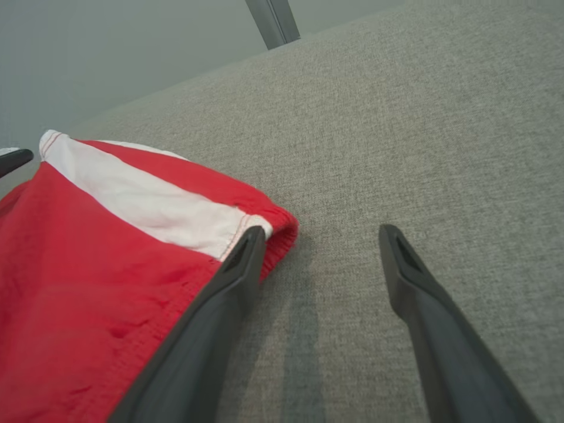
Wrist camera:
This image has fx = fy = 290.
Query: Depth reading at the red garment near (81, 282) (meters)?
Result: 0.170 meters
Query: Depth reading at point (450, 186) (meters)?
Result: 0.117 meters
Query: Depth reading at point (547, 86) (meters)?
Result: 0.126 meters
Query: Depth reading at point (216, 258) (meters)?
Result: 0.144 meters
